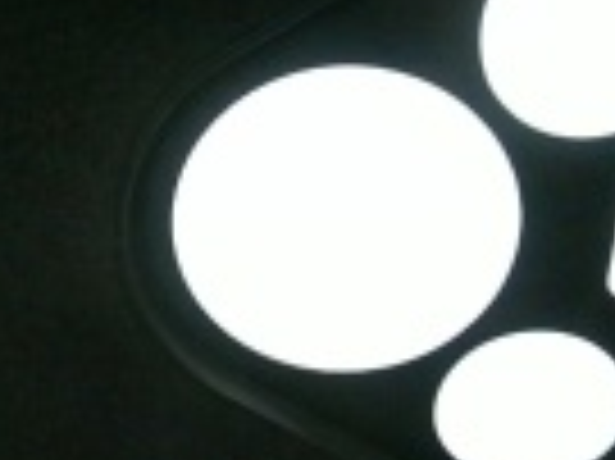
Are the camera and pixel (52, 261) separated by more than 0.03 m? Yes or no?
yes
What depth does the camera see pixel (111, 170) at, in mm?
about 63 mm
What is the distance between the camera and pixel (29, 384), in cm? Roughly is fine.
about 7 cm
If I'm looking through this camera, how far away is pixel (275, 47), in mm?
about 61 mm
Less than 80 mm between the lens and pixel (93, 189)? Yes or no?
yes
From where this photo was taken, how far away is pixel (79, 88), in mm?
about 61 mm
